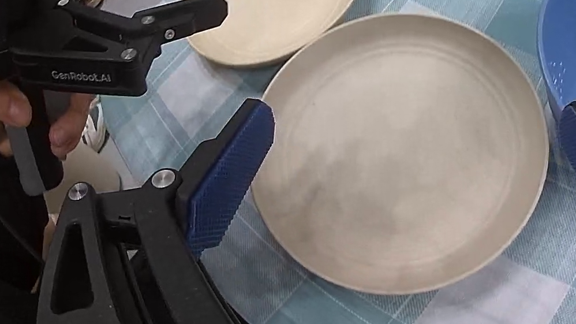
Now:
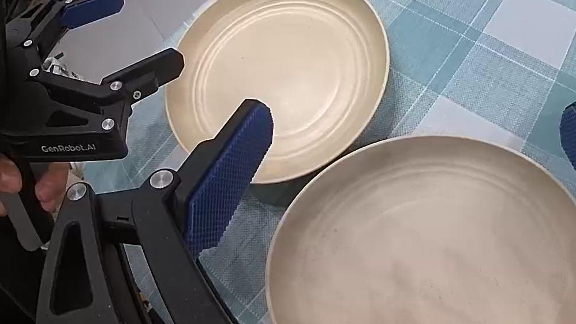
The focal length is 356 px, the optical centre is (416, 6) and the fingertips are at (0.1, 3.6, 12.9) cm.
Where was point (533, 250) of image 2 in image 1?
[489, 119]
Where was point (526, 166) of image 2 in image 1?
[481, 42]
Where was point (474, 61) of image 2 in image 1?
out of view
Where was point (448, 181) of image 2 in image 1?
[411, 56]
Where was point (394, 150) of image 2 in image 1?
[365, 28]
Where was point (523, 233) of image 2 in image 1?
[478, 102]
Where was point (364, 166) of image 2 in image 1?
[339, 43]
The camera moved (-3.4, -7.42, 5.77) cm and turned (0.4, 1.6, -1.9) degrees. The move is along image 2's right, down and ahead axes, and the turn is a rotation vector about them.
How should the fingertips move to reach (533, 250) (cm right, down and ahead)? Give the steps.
Match in image 1: (489, 119)
Lens distortion: too large to triangulate
Depth ≈ 17.9 cm
Right of the camera ≈ 7.5 cm
Down from the camera ≈ 15.7 cm
Offset = (right, down, depth) − fingertips = (7.5, 15.7, 17.9) − (0.1, 3.6, 12.9) = (7.4, 12.1, 5.0) cm
Is that point where the fingertips would close? no
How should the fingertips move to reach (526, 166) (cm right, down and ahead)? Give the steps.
Match in image 1: (481, 42)
Lens distortion: too large to triangulate
Depth ≈ 20.1 cm
Right of the camera ≈ 7.0 cm
Down from the camera ≈ 10.1 cm
Offset = (right, down, depth) − fingertips = (7.0, 10.1, 20.1) − (0.1, 3.6, 12.9) = (6.9, 6.5, 7.2) cm
Is that point where the fingertips would close? no
